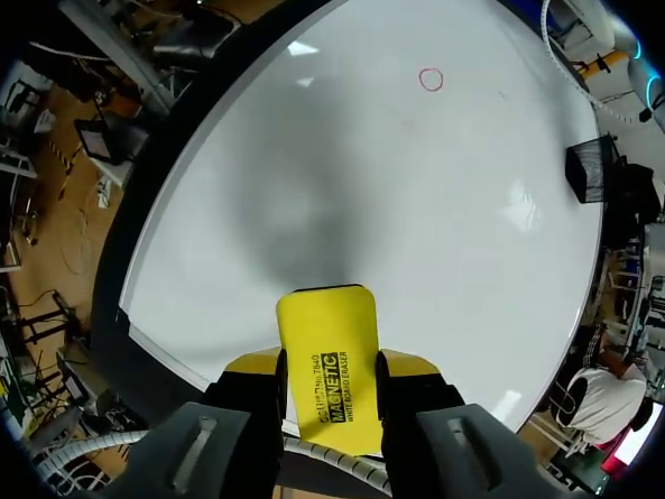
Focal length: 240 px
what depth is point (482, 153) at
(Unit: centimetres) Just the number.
18.9
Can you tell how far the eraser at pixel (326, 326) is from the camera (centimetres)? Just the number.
10.0
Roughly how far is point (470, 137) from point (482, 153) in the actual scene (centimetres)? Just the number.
2.0
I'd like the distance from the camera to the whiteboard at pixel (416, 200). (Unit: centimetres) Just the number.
18.4
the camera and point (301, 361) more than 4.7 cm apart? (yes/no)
Yes.
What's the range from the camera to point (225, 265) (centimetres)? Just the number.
17.3
